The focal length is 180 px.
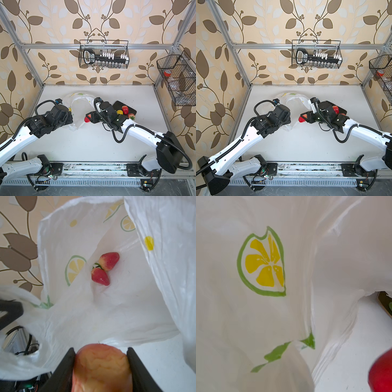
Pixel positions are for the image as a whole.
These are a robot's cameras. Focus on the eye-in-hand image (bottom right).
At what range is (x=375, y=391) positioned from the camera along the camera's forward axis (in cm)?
16.3

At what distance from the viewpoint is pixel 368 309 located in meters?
0.381

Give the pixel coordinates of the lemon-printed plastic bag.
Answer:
(264, 235)

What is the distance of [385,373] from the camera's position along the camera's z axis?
15.4 cm

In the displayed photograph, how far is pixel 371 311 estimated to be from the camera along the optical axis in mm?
382

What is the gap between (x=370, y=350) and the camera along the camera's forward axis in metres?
0.366

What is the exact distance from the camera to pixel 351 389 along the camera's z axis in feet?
1.118
